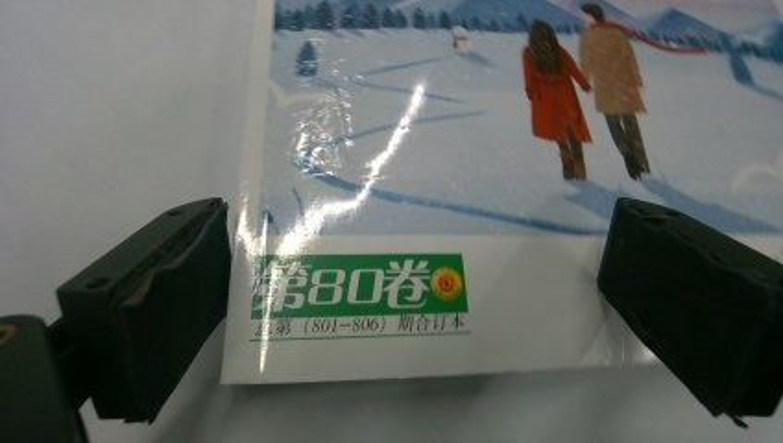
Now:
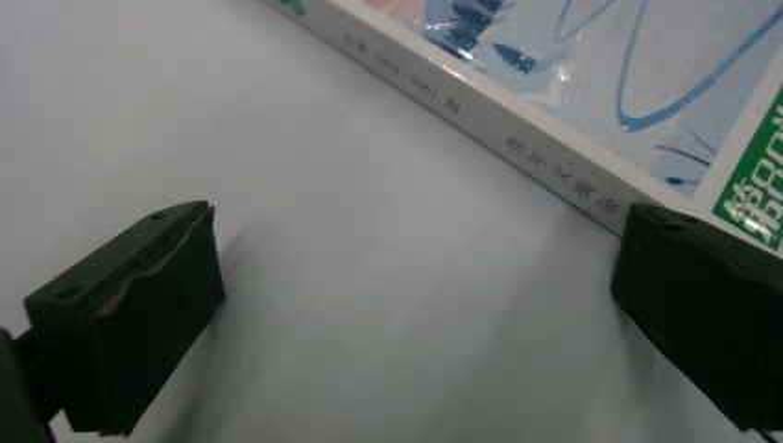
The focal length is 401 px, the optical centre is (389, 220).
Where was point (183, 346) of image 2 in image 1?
on the gripper
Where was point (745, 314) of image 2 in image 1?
on the gripper
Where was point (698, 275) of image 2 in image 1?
on the gripper
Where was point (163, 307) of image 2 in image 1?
on the gripper
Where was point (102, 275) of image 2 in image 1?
on the gripper
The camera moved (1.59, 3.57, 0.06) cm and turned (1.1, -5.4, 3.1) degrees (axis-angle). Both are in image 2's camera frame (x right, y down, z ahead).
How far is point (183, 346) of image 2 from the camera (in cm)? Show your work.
Match in image 1: it moves with the camera, so can't triangulate
Depth ≈ 7.0 cm
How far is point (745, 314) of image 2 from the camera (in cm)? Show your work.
Match in image 1: it moves with the camera, so can't triangulate
Depth ≈ 6.0 cm
